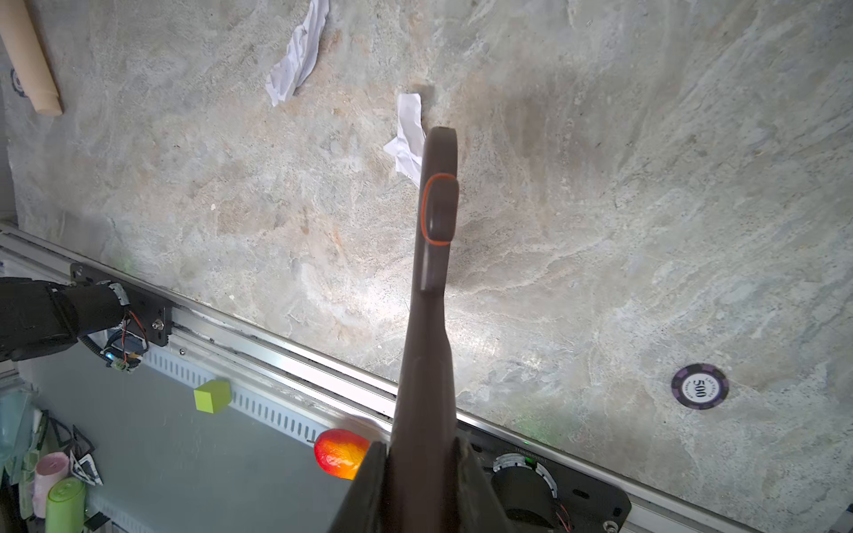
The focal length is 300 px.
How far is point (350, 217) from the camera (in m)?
0.332
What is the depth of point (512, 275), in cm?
29.4
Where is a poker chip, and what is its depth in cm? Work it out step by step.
Location: (700, 383)
Edges: (700, 363), (700, 409)
Size in the image = 409 - 363 = 46 px
Real size ~ 4.0 cm
Distance from the camera = focal length * real size / size in the image = 300 * 4.0 / 46 = 26.1 cm
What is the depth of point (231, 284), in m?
0.399
